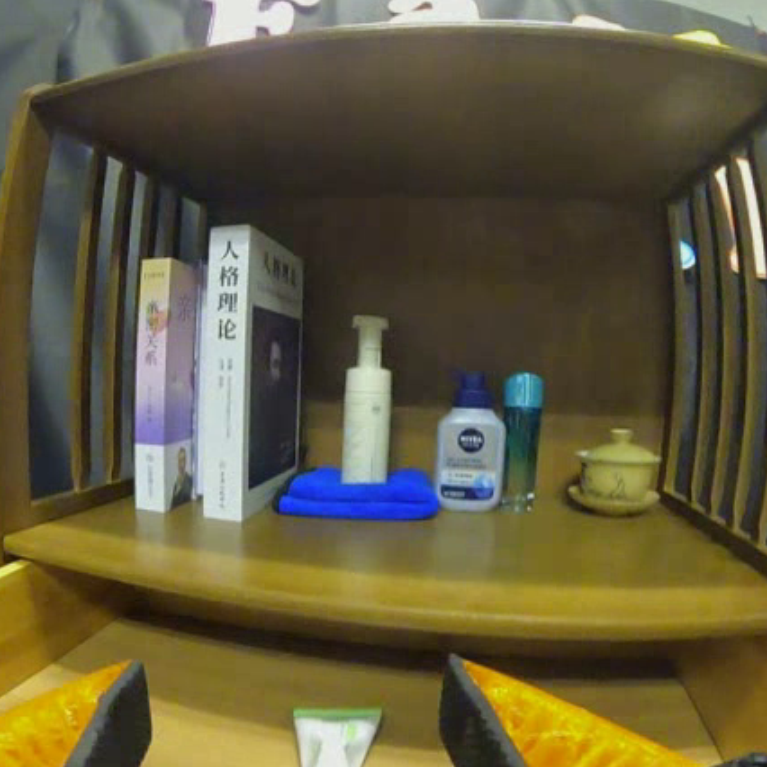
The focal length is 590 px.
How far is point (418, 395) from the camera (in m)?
0.63
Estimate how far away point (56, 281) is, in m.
0.92
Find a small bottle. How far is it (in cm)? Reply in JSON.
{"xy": [521, 393], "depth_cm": 50.7}
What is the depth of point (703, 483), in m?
0.46
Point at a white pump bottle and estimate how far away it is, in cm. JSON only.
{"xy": [360, 380], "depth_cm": 54.1}
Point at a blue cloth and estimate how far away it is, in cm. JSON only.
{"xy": [321, 497], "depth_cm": 48.9}
